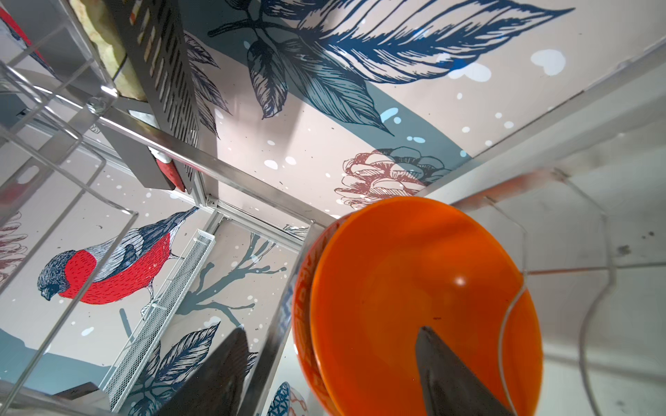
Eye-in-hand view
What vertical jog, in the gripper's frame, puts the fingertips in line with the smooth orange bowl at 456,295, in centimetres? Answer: 2.5 centimetres down
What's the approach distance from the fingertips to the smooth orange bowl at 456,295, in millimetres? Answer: 44 millimetres
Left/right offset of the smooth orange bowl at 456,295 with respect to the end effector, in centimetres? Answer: 7.9 centimetres right
